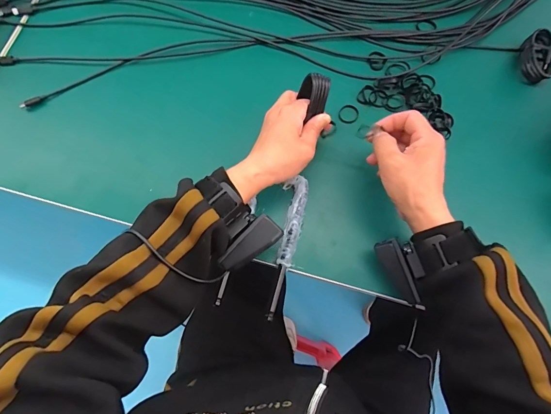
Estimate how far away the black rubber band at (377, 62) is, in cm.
48.1
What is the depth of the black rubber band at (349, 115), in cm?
45.7
